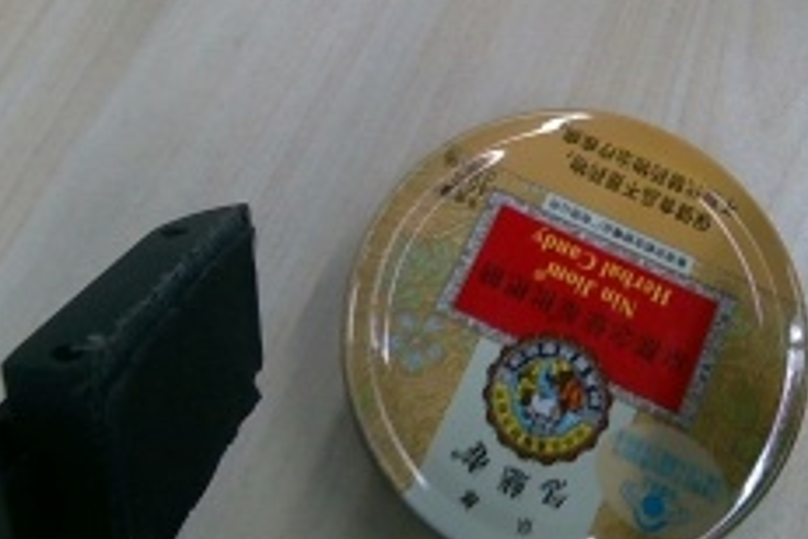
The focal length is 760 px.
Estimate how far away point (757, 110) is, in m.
0.152
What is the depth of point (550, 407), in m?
0.109
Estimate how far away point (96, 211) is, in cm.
13.8
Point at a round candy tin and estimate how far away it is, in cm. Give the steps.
Location: (578, 330)
Edges: (348, 346), (806, 346)
Apparent span = 806 - 348 = 458 px
True span: about 6.8 cm
Depth = focal length * true span / apparent span = 760 * 6.8 / 458 = 11.3 cm
